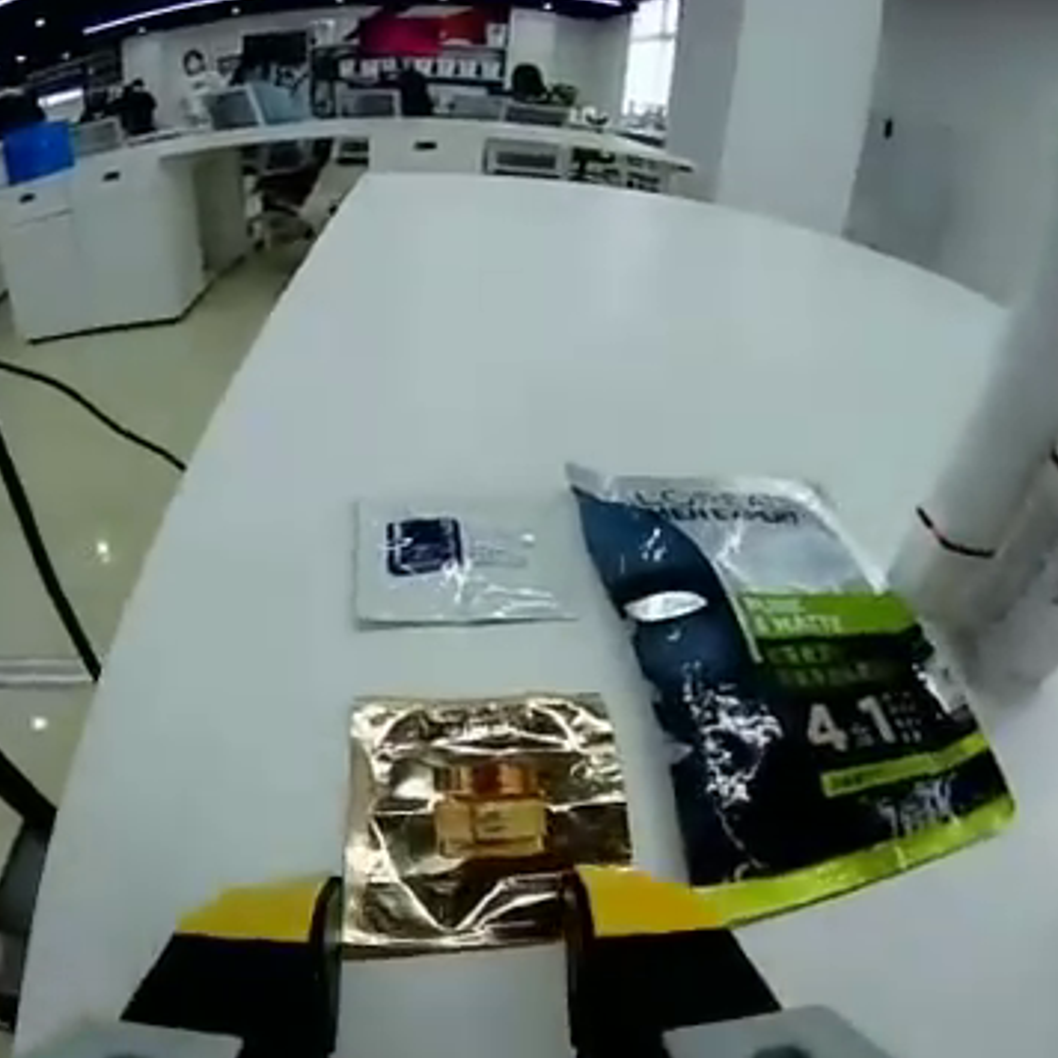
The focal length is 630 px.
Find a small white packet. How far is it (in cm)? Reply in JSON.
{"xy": [435, 563], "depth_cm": 18.8}
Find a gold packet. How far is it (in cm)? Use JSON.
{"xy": [482, 794], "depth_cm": 13.5}
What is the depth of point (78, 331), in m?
2.12
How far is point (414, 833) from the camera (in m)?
0.13
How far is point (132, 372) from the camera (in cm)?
185.9
